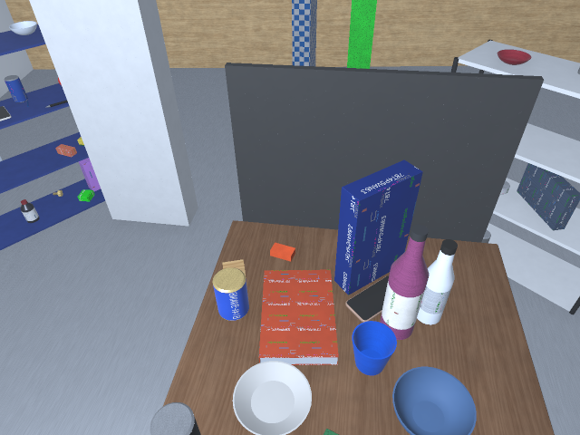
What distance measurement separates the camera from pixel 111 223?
243.7cm

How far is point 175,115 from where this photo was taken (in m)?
2.084

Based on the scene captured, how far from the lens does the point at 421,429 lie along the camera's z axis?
819mm

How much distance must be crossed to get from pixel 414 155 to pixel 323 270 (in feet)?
1.363

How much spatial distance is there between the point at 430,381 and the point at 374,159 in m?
0.612

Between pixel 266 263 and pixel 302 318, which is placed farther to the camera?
pixel 266 263

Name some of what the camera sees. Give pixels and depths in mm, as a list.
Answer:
- block (283, 252): 1154 mm
- bottle (438, 285): 909 mm
- book (298, 318): 981 mm
- box (374, 224): 951 mm

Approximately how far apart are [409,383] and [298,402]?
0.223m

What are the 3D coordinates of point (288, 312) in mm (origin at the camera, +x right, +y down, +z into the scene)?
(-3, 218, 995)

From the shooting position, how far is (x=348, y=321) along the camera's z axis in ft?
3.312

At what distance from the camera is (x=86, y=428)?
158.5 cm

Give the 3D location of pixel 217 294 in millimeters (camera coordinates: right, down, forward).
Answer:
(-162, 170, 964)

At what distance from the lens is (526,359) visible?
0.929 metres

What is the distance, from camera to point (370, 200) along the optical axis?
890 millimetres

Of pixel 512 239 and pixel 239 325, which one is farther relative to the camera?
pixel 512 239

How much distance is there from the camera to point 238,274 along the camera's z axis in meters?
0.979

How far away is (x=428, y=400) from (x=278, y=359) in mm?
310
